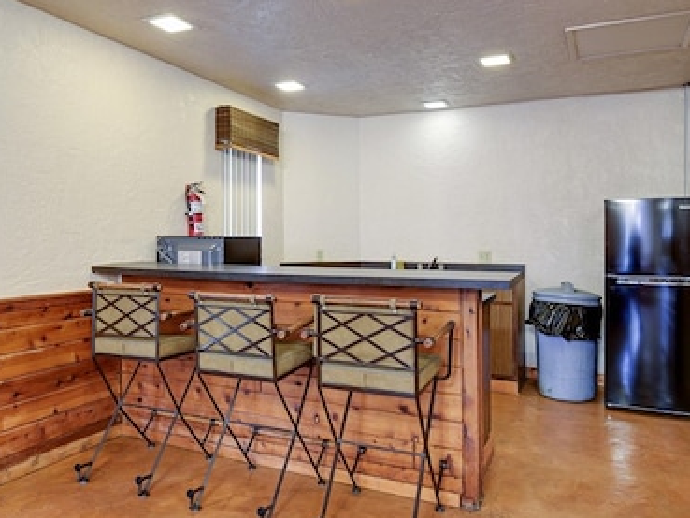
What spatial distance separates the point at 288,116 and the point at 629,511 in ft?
13.8

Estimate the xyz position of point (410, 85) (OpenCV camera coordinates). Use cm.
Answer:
(52, -140, 421)

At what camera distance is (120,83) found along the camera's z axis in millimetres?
3377

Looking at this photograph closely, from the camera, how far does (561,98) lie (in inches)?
181

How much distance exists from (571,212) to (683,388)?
5.46ft

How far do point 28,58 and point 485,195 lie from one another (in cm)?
372

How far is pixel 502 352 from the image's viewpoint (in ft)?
14.1

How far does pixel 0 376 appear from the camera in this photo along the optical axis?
2677 millimetres

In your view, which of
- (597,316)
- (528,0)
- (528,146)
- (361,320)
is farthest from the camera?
(528,146)

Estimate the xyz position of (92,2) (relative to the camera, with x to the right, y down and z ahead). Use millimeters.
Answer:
(-1362, -1379, 2790)

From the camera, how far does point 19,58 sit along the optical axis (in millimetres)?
2784

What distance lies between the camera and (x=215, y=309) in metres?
2.39

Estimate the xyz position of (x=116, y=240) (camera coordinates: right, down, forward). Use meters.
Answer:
(-1.49, -0.12, 3.36)

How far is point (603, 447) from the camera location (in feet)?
10.3

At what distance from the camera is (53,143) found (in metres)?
2.96

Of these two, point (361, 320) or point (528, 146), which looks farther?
point (528, 146)

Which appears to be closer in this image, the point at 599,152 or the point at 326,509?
the point at 326,509

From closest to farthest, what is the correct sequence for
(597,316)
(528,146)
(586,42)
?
1. (586,42)
2. (597,316)
3. (528,146)

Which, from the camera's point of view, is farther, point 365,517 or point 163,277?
point 163,277

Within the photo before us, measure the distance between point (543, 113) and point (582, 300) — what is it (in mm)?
1754

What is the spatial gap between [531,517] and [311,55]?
3015 millimetres

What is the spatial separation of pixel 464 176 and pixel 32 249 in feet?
12.0

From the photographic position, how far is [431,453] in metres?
2.51
